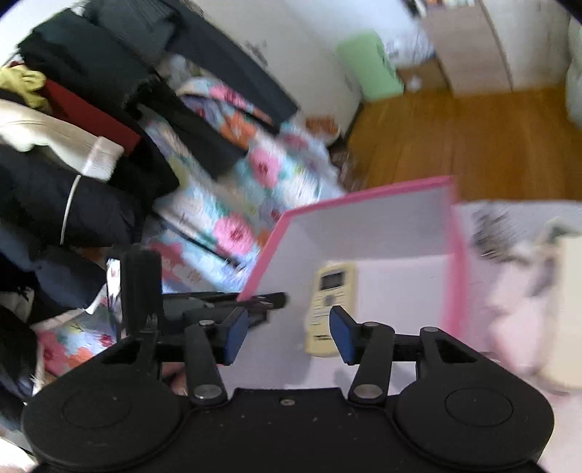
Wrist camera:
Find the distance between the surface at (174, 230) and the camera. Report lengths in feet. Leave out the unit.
2.8
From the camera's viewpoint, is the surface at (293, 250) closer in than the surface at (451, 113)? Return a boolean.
true
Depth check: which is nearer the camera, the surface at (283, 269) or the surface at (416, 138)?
surface at (283, 269)
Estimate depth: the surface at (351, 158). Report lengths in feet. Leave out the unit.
5.1
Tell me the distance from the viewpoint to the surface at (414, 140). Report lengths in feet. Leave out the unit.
4.7
